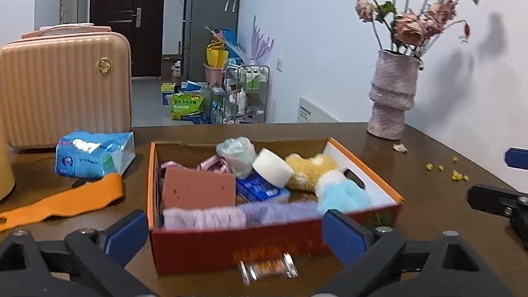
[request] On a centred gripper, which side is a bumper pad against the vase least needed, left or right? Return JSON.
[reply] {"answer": "left"}
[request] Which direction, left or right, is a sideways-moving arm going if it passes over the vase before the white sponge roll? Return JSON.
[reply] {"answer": "left"}
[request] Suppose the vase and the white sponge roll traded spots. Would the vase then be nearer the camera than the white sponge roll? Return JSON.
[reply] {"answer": "yes"}
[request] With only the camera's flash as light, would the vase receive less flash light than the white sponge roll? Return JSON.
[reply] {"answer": "yes"}
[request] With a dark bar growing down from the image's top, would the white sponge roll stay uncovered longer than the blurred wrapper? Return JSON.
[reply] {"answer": "no"}
